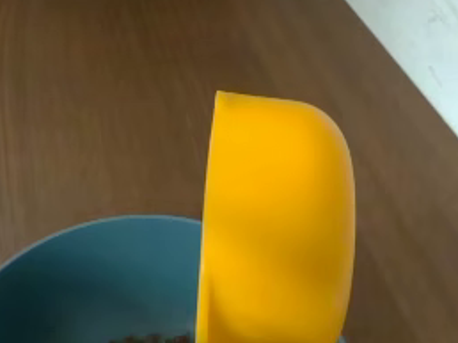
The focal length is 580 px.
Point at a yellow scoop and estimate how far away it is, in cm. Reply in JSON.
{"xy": [279, 214], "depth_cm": 11.0}
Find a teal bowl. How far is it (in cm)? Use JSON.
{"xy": [98, 287], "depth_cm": 29.5}
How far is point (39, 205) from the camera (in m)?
0.418
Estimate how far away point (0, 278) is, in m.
0.256
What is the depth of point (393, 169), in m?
0.492
